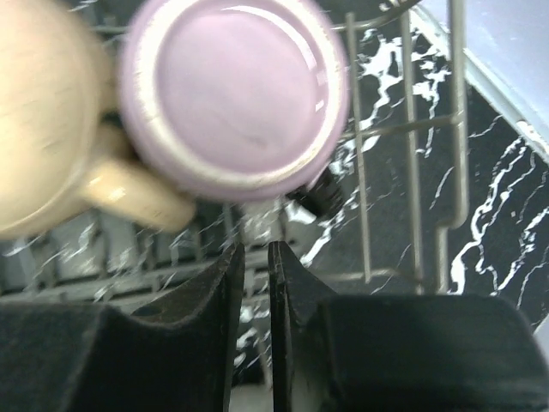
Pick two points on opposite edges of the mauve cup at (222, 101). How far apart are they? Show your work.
Actual span ≈ 8.1 cm
Endpoints: (121, 101), (347, 101)
Apparent span = 347 − 121 = 226 px
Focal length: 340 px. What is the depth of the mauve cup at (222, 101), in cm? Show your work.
Distance = focal length × actual span / apparent span = 340 × 8.1 / 226 = 12.2 cm
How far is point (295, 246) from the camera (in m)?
0.231
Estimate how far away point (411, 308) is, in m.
0.034
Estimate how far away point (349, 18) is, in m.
0.217
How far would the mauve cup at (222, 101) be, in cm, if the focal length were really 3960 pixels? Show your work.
Distance = focal length × actual span / apparent span = 3960 × 8.1 / 226 = 141.9 cm
